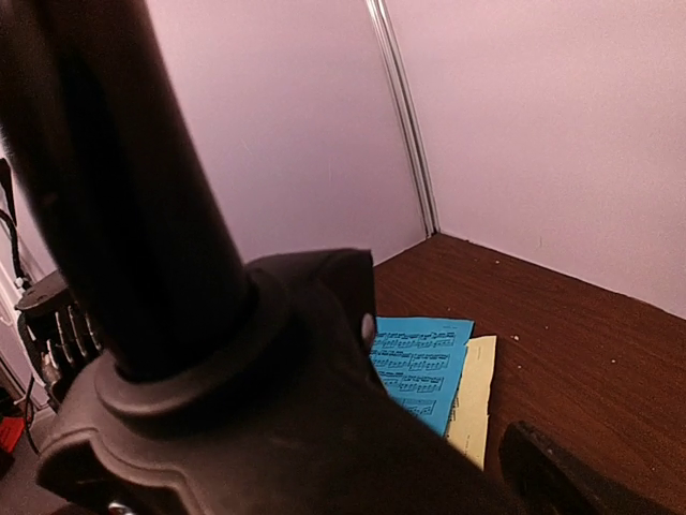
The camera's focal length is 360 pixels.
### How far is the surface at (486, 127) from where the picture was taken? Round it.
23 inches.

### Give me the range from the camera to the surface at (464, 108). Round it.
24 inches.

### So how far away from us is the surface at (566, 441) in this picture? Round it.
11 inches.

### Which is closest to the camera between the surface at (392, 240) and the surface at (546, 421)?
The surface at (546, 421).

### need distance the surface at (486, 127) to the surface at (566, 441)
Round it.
20 inches.

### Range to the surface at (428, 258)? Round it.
28 inches.

